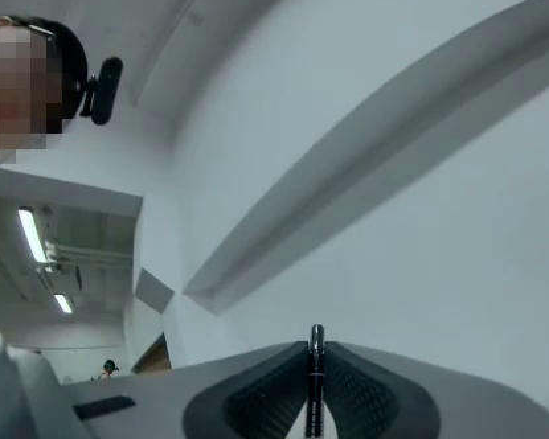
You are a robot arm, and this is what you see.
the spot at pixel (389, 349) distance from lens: 0.369 m
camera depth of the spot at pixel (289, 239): 0.684 m
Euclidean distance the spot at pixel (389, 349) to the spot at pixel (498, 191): 0.452 m
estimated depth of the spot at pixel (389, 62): 0.350 m
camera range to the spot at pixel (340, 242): 0.536 m
